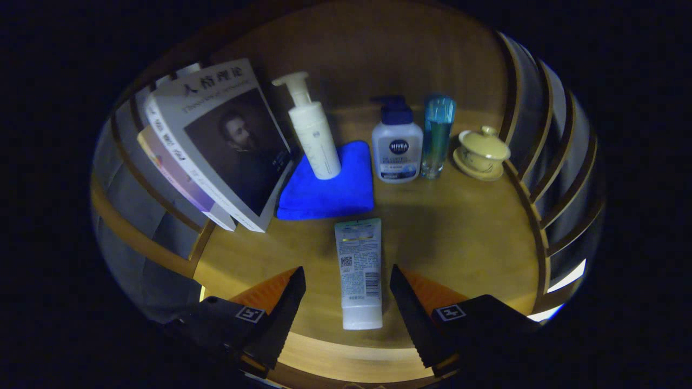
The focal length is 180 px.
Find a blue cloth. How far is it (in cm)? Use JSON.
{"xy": [315, 199], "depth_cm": 22.8}
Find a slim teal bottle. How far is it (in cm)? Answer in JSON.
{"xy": [440, 106], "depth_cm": 13.6}
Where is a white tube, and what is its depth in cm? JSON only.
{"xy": [359, 234], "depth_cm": 18.9}
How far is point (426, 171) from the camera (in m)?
0.230
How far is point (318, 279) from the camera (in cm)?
18.1
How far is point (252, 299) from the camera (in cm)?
8.3
